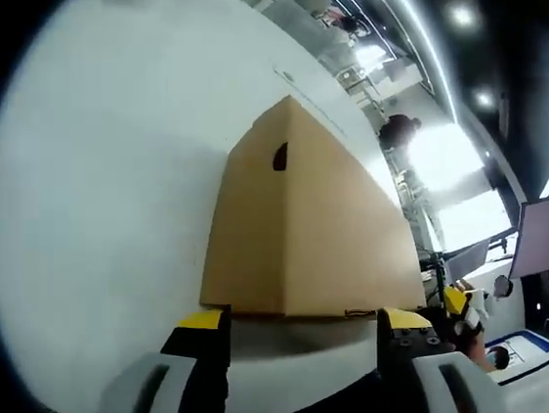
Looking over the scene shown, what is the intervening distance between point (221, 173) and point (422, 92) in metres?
6.96

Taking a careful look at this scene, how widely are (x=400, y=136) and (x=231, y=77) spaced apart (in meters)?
3.49

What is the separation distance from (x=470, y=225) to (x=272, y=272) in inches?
191.37

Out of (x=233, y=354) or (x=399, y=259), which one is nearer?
(x=233, y=354)

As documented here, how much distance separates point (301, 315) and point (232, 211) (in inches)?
3.45

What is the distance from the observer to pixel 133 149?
0.471 ft

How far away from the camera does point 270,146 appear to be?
0.14 metres

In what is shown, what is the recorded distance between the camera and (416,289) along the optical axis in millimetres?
223

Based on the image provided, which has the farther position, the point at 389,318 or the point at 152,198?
the point at 152,198

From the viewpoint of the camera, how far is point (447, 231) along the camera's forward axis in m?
3.19

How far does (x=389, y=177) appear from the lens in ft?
2.71

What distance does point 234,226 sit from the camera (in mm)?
136

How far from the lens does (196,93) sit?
21.7 centimetres

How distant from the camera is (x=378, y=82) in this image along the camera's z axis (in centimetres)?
291.3

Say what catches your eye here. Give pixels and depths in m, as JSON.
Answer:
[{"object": "cardboard box", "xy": [309, 228], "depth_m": 0.111}]

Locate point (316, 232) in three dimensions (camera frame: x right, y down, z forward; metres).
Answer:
(0.024, 0.014, 0.114)

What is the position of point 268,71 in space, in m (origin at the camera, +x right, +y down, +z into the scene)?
(-0.023, -0.291, 0.381)

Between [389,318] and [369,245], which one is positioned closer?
[389,318]
